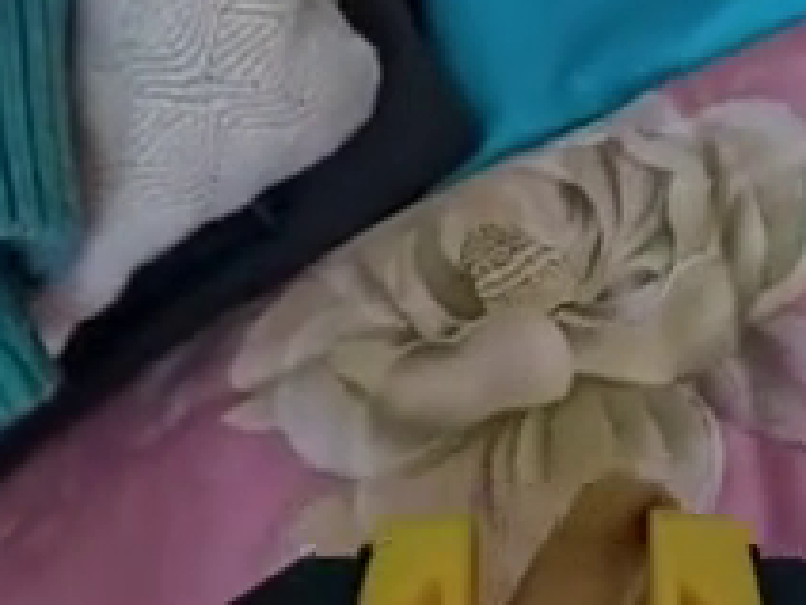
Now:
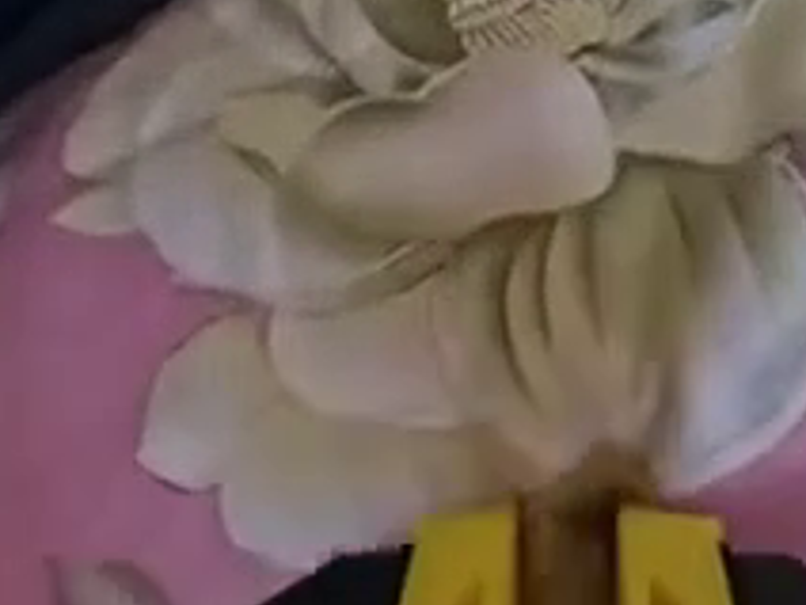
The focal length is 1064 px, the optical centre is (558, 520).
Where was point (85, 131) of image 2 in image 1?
[244, 358]
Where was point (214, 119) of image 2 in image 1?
[328, 356]
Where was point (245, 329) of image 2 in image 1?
[341, 495]
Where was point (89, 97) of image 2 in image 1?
[246, 334]
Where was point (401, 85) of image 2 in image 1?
[444, 333]
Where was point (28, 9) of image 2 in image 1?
[203, 271]
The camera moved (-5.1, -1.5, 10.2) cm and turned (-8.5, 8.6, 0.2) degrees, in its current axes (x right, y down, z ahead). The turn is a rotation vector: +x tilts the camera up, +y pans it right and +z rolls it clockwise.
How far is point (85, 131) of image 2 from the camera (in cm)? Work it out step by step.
Match in image 1: (244, 358)
Lens distortion: too large to triangulate
Depth ≈ 23.5 cm
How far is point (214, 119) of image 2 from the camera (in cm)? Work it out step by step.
Match in image 1: (328, 356)
Lens distortion: too large to triangulate
Depth ≈ 22.1 cm
